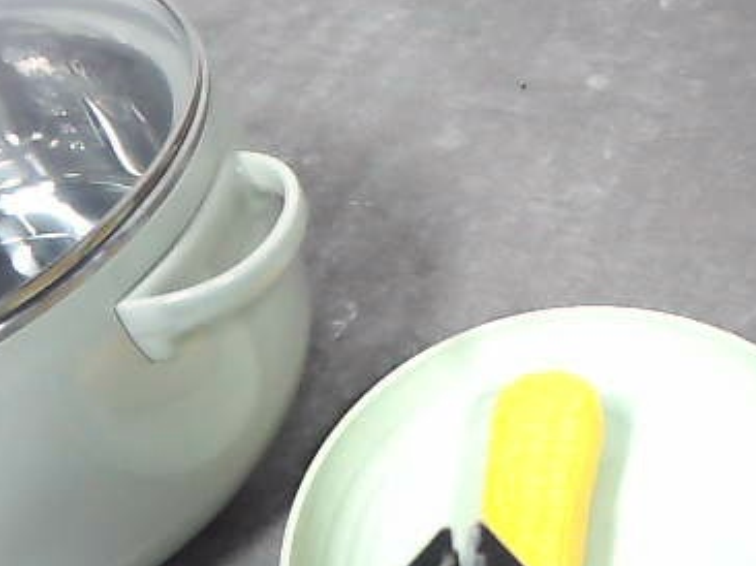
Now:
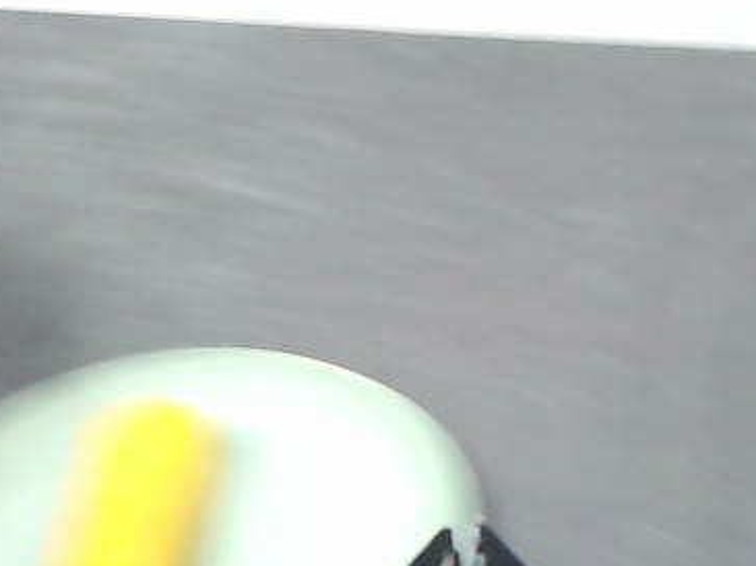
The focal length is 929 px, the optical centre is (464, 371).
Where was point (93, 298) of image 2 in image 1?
[473, 223]
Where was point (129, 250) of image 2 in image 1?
[502, 165]
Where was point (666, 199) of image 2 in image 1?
out of view
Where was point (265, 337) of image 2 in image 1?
[654, 281]
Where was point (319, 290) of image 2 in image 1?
[709, 221]
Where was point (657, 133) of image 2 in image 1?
out of view
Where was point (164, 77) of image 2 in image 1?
out of view
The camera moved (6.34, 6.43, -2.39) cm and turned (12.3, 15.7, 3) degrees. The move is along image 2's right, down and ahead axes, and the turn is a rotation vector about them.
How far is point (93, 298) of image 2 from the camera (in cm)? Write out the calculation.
In image 1: (473, 223)
Lens distortion: small
Without the rotation = (473, 223) rotated by (-12.3, -15.7, -3) degrees = (210, 430)
Disparity in y = 430 - 298 = 132 px
Pixels from centre = 430 - 371 = 59 px
Depth = (focal length · move down - pixels from centre · move ahead) / disparity = (929 · 6.43 - 59 · (-2.39)) / 132 = (5973.47 - (-141.01)) / 132 = 6114.48 / 132 = 46.3 cm
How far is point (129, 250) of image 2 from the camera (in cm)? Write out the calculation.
In image 1: (502, 165)
Lens distortion: small
Without the rotation = (502, 165) rotated by (-12.3, -15.7, -3) degrees = (239, 371)
Disparity in y = 371 - 250 = 121 px
Pixels from centre = 371 - 371 = 0 px
Depth = (focal length · move down - pixels from centre · move ahead) / disparity = (929 · 6.43 - 0 · (-2.39)) / 121 = (5973.47 - 0) / 121 = 5973.47 / 121 = 49.4 cm
